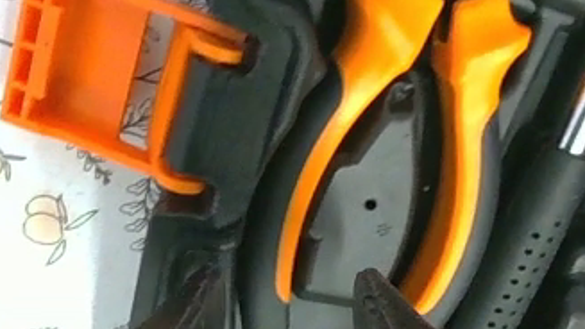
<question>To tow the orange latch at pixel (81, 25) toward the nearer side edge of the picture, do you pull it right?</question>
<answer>no</answer>
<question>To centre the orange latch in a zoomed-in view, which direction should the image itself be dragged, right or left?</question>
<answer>right</answer>
